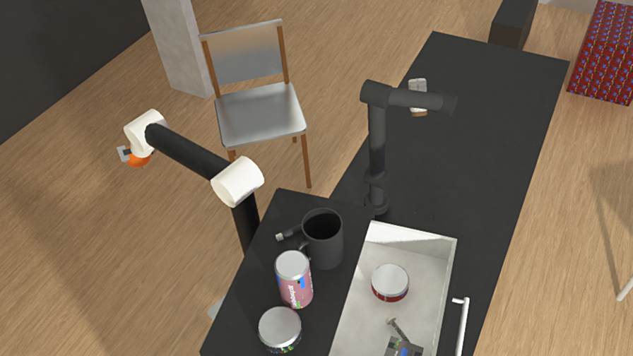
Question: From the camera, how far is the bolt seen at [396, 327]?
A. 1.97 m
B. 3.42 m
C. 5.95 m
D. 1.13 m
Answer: D

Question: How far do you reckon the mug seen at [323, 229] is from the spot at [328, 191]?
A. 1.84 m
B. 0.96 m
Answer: A

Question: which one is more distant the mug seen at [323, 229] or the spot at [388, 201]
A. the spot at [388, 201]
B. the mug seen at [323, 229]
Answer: A

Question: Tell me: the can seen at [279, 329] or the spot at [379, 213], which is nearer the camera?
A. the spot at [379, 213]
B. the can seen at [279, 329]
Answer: B

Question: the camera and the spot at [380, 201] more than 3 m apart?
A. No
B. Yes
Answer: A

